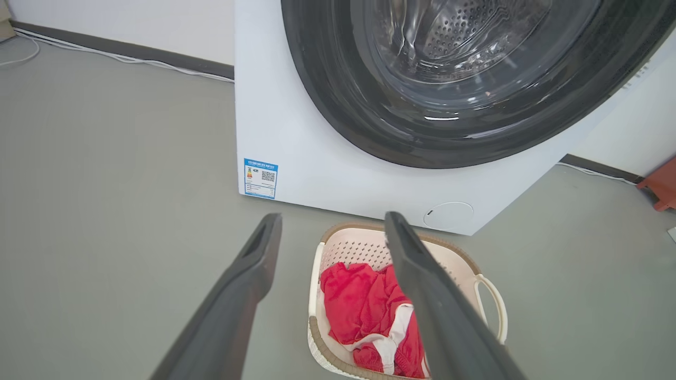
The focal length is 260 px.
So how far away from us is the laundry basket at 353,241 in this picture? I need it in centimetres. I'd estimate 52.6 cm.
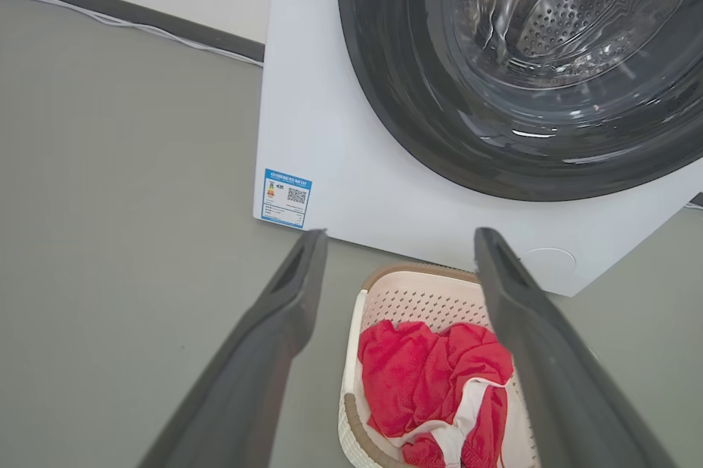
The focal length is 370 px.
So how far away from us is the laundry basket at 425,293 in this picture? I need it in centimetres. I'd estimate 54.3 cm.
